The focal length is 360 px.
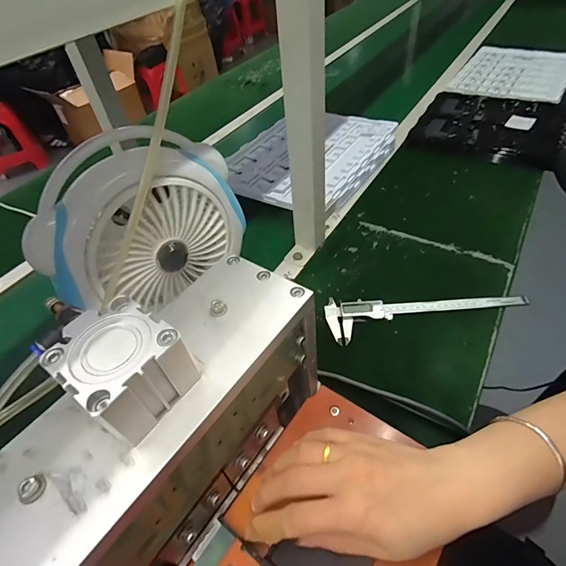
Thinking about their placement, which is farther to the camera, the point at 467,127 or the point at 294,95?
the point at 467,127

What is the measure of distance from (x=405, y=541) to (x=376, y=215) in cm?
55.9

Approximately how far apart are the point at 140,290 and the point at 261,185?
383 millimetres

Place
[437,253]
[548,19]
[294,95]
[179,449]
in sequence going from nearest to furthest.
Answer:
[179,449] → [294,95] → [437,253] → [548,19]

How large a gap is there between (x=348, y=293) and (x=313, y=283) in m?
0.059

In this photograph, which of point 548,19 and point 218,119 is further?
point 548,19

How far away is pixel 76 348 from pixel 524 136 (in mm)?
938

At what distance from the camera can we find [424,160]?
0.773 meters

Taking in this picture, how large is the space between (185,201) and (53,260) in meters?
0.155

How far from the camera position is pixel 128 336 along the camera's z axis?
0.183m

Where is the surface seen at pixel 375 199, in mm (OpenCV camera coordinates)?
(188, -168, 723)

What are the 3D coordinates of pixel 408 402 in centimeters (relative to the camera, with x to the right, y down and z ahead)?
(14.7, 14.0, 41.8)

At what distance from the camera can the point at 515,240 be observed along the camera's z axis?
23.51 inches

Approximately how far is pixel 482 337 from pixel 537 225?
26.3 centimetres

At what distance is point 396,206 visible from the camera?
0.703m

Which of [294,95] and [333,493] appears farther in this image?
[294,95]

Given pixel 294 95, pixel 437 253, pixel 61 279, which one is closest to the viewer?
pixel 61 279

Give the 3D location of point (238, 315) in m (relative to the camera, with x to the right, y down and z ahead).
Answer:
(-0.030, 0.021, 0.236)

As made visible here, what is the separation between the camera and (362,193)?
72.8 cm

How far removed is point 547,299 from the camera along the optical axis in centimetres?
66.5

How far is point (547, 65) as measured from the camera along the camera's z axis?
1.051 m

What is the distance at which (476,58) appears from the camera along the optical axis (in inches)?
45.78

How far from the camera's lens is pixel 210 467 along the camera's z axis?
0.733ft
